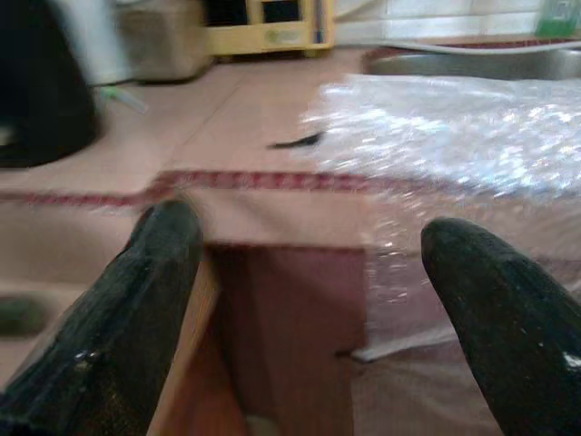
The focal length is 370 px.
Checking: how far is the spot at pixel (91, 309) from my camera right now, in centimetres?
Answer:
~6.1 centimetres.
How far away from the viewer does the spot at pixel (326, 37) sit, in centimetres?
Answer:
~60.5 centimetres.
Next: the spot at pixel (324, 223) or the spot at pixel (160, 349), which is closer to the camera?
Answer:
The spot at pixel (160, 349).
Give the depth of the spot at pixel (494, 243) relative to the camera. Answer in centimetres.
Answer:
~8.1 centimetres.
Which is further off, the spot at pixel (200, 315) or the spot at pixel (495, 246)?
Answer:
The spot at pixel (200, 315).
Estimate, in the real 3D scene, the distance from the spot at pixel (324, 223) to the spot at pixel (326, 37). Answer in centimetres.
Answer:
~41.5 centimetres.
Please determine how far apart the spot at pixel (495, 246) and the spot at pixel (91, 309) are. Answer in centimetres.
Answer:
~8.1 centimetres.
